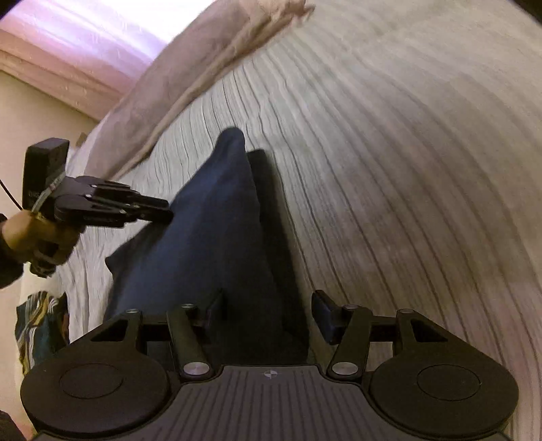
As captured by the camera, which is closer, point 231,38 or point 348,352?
point 348,352

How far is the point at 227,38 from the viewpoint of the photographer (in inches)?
13.39

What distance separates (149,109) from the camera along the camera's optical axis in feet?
1.45

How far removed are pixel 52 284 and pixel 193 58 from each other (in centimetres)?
87.2

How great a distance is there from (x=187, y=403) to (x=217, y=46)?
0.48 meters

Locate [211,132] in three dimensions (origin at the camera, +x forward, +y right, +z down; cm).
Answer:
(32.5, -7.5, -14.2)

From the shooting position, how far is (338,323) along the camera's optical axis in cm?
9.1

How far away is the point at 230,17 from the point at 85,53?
4.887ft

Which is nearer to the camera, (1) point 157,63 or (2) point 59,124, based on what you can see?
(1) point 157,63

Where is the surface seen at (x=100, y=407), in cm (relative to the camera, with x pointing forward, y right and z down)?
(3.8, -3.7, 3.8)

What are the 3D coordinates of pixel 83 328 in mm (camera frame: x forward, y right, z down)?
(486, -453, 229)

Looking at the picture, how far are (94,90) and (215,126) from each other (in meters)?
1.71

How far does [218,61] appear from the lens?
13.37 inches

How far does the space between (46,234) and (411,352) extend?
320mm

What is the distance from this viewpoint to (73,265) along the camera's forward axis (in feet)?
1.89

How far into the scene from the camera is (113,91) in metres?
1.33

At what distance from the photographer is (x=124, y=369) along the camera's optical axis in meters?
0.05

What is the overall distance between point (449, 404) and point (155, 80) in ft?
2.00

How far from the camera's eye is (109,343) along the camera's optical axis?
0.205 feet

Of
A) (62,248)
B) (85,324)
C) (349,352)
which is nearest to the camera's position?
(349,352)

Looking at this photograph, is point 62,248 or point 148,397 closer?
point 148,397

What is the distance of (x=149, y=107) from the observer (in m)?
0.44

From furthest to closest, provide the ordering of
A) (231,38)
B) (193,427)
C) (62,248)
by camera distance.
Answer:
(231,38) > (62,248) > (193,427)
